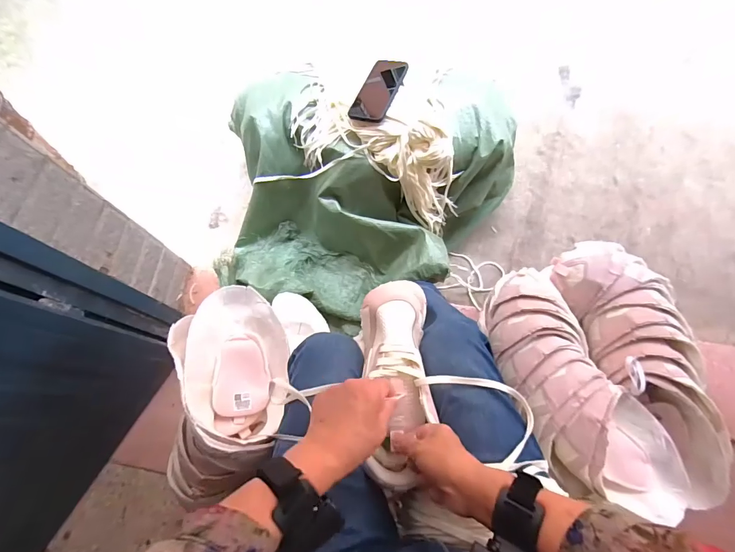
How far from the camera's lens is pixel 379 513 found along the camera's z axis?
0.443 metres

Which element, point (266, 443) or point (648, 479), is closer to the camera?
point (266, 443)

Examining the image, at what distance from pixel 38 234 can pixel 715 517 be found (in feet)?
4.514

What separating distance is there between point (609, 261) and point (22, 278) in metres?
0.967

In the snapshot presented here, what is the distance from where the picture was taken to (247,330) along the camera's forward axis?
1.893ft

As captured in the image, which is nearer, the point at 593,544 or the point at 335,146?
the point at 593,544

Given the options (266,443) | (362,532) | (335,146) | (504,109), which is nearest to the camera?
(362,532)

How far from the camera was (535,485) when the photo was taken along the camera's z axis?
1.040 feet

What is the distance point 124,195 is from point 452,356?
47.93 inches

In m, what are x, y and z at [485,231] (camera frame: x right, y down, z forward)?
(0.336, -0.127, 1.051)

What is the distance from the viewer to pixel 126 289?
75.6cm

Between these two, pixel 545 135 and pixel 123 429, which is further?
pixel 545 135

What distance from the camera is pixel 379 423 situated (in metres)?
0.363

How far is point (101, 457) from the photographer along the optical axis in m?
0.811

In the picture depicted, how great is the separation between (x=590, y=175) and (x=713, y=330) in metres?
0.530

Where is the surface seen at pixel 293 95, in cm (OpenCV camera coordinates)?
(-17.2, -42.1, 86.0)

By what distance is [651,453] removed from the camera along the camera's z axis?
0.631 metres

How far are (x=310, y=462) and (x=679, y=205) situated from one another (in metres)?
1.265

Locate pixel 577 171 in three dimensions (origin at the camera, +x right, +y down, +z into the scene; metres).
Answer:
(0.654, -0.324, 1.147)

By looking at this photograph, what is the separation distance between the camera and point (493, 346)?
70.7cm

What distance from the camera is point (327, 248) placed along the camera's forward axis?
100.1 cm

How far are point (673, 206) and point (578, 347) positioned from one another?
72.5cm

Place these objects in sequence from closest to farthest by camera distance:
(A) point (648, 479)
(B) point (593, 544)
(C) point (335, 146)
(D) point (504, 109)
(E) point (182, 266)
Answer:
(B) point (593, 544) < (A) point (648, 479) < (C) point (335, 146) < (E) point (182, 266) < (D) point (504, 109)
